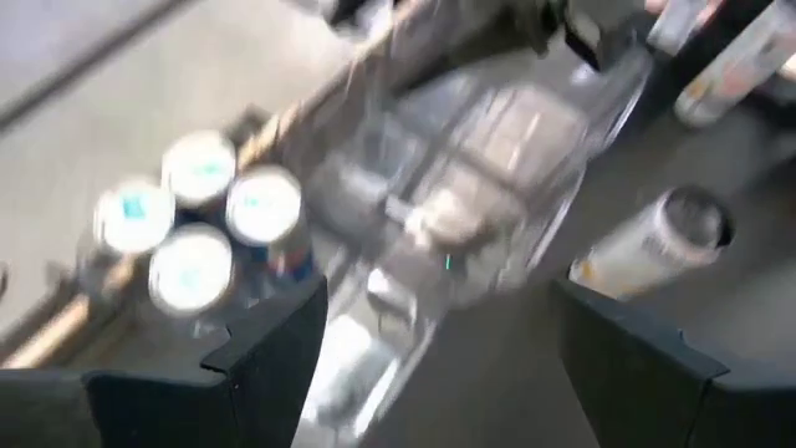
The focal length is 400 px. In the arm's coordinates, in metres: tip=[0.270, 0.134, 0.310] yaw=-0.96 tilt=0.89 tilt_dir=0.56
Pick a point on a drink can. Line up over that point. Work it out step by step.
Drink can: pixel (266, 222)
Spot straight below the gripper: (393, 420)
Gap right in the image: about -0.099 m
Gap up in the image: about 0.113 m
Image right, in the arm's axes = (cos(yaw), sin(yaw)) = (cos(-0.96), sin(-0.96)) = (0.574, -0.819)
Image up, in the arm's axes = (-sin(yaw), cos(yaw)) = (0.819, 0.574)
Move = gap right * image right + gap up * image up = -0.099 * (0.574, -0.819) + 0.113 * (0.819, 0.574) = (0.036, 0.146) m
Target = tip + move = (0.270, 0.134) + (0.036, 0.146) = (0.306, 0.280) m
Distance to move = sqrt(0.036^2 + 0.146^2) = 0.150 m
Lined up before moving (within 0.02 m)? 0.150 >= 0.02, so no
